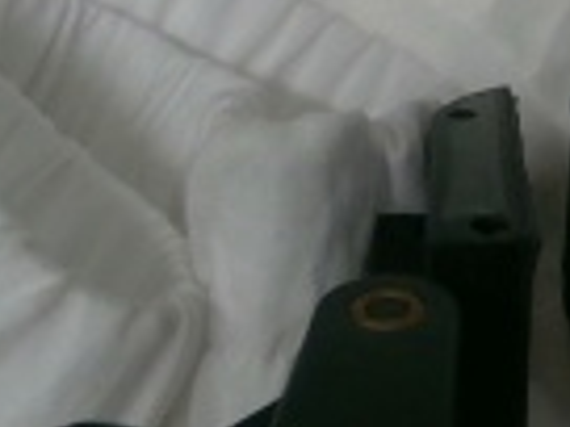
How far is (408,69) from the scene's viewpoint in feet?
0.553

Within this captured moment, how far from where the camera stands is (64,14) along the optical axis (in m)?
0.203

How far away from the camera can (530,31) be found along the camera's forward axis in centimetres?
16.2

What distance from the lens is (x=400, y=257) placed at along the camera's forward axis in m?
0.093

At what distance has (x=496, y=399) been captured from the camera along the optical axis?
0.267ft

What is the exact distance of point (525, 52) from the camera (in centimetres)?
16.1

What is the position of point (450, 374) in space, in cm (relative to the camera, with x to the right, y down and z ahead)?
(1.2, 1.2, 6.7)

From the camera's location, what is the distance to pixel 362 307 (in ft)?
0.249

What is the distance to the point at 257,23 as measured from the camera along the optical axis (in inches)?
7.29

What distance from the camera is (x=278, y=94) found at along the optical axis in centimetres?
17.6

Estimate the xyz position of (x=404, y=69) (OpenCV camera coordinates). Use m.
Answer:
(0.023, -0.027, 0.169)
